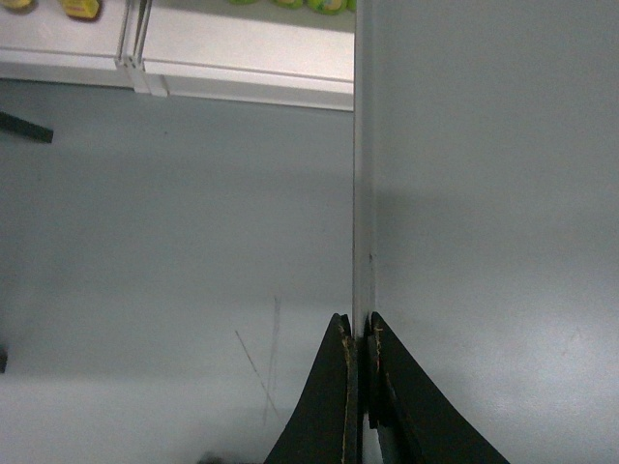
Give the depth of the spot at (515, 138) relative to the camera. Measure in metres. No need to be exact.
It's about 0.12 m away.

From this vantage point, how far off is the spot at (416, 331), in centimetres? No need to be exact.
Its depth is about 11 cm.

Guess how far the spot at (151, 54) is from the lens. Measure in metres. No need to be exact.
It's 0.85 m away.

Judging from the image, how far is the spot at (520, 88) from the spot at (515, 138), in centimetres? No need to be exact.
2 cm

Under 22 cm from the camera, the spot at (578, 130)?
yes

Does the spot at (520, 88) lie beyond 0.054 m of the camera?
yes

